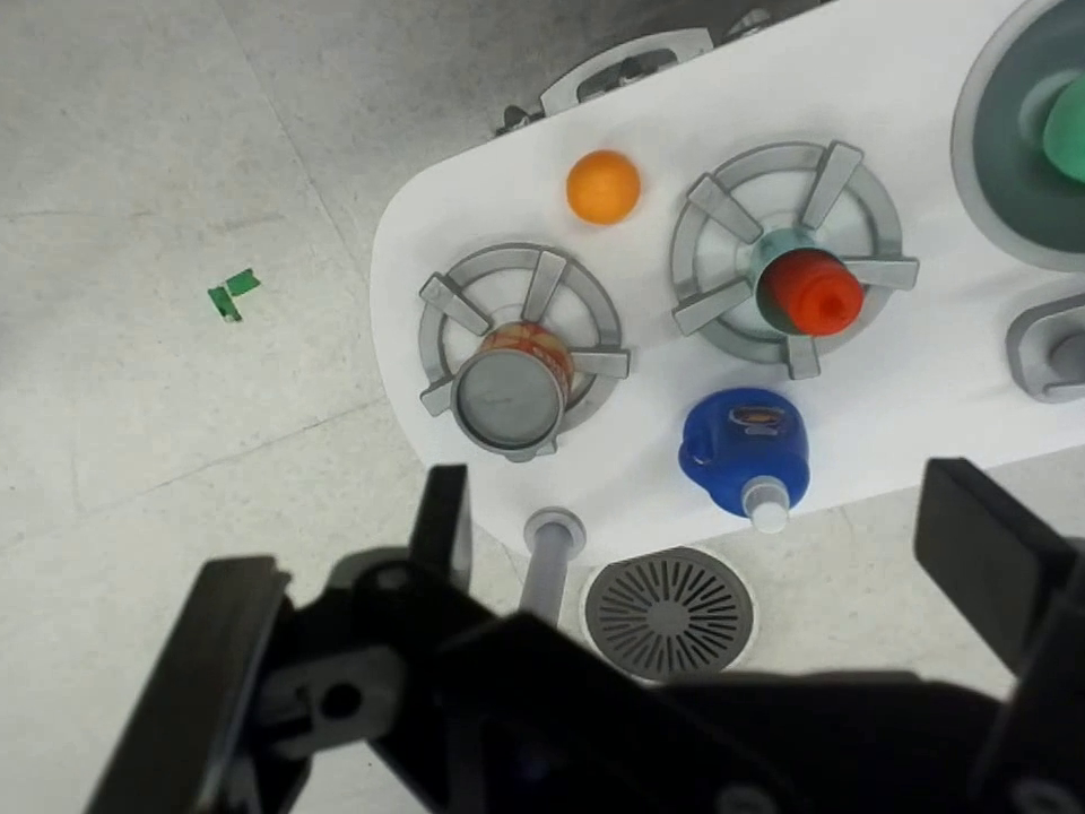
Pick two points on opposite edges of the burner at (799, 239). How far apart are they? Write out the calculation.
True span ~ 13.0 cm
Endpoints: (700, 331), (871, 173)
Span in the image = sqrt((871 - 700)**2 + (331 - 173)**2) = 233 px
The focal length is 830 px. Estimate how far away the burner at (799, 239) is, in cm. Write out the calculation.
Depth = focal length * true span / span in the image = 830 * 13.0 / 233 = 46.3 cm
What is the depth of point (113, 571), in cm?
122.4
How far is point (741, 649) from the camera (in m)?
1.137
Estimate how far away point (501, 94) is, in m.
0.912
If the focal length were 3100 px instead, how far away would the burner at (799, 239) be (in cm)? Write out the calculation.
Depth = focal length * true span / span in the image = 3100 * 13.0 / 233 = 173.0 cm
